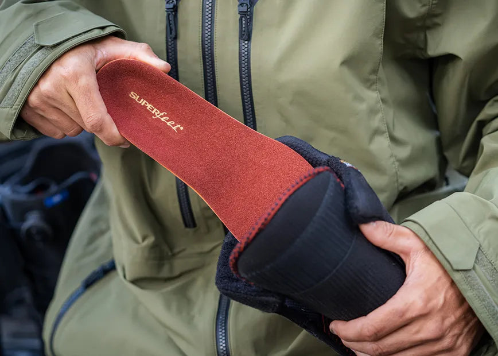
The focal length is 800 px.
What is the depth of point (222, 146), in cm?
63.8
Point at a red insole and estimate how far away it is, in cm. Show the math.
Pixel: (198, 143)
Edges: (98, 71), (276, 198)
Size in the image = sqrt((276 - 98)^2 + (198 - 71)^2) = 219 px
Actual size ≈ 17.5 cm
Depth = focal length * actual size / size in the image = 800 * 17.5 / 219 = 63.9 cm
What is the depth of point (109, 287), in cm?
75.2
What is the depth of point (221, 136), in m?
0.64
